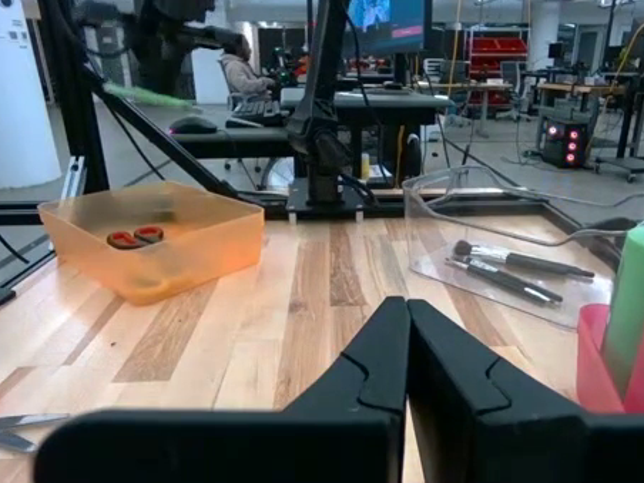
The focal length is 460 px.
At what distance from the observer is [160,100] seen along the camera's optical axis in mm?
613

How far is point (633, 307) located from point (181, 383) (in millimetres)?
334

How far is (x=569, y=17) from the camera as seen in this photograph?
4.201m

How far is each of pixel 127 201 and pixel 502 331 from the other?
21.74 inches

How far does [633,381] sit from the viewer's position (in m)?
0.270

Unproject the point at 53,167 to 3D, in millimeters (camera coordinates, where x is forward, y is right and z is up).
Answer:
(3638, -1993, 553)

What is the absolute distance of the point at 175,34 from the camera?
584 mm

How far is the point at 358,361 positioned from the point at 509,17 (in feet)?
16.852

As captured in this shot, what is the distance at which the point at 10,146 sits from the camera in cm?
345.2

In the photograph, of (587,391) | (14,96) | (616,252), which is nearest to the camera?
(587,391)

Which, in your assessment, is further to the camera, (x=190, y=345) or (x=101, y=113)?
(x=101, y=113)

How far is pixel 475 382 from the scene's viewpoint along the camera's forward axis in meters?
0.064

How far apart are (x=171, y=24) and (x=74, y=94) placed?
0.693 feet

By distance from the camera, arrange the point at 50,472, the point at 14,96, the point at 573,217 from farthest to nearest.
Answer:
the point at 14,96
the point at 573,217
the point at 50,472

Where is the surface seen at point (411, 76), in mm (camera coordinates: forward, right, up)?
(1441, 283, 521)

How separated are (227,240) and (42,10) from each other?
0.422 meters

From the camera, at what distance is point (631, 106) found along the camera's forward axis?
387.3 centimetres

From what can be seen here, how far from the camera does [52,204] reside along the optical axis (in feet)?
2.112

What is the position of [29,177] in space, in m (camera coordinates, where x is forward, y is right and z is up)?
(3.556, -2.116, 0.466)

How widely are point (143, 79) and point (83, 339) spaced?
0.351m

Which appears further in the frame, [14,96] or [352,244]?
[14,96]

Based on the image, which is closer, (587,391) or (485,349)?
(485,349)

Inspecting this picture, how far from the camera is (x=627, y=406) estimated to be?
275mm
